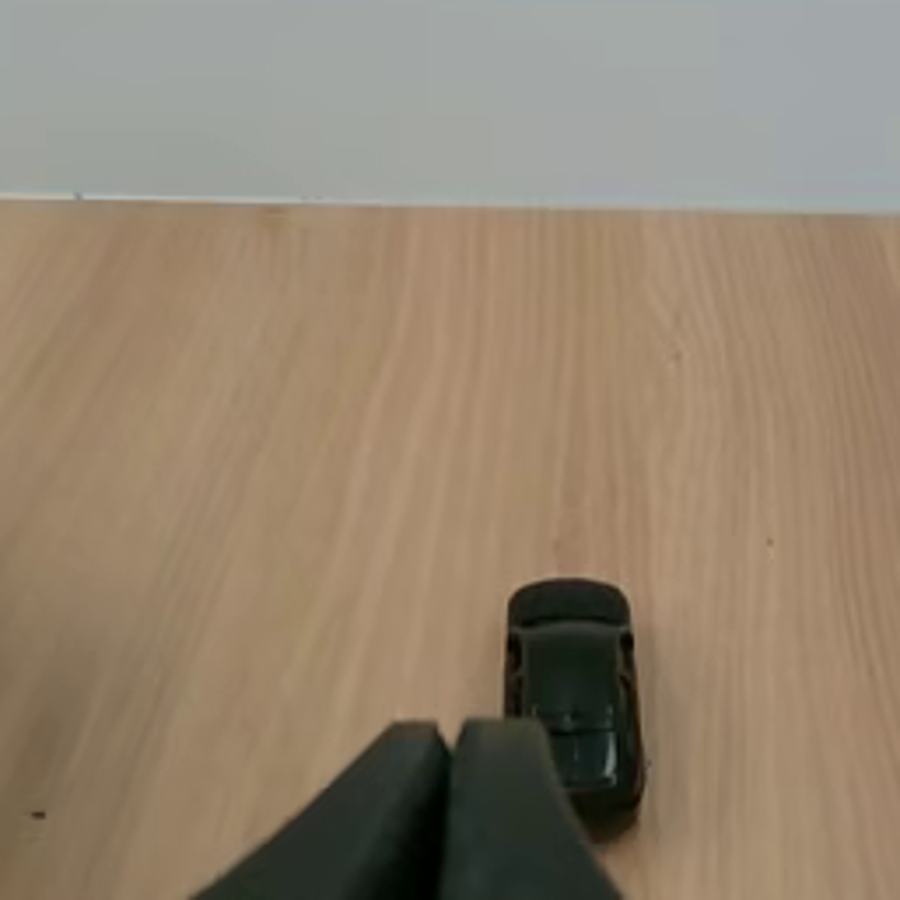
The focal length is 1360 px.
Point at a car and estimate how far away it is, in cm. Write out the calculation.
Position in the image: (576, 691)
Endpoints: (505, 711), (638, 700)
Apparent size = √((638 - 505)² + (711 - 700)²) = 133 px
Real size ≈ 2.8 cm
Depth = focal length × real size / apparent size = 1360 × 2.8 / 133 = 28.6 cm
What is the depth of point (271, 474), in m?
0.36
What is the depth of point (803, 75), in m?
0.46
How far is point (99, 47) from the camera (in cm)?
45.3
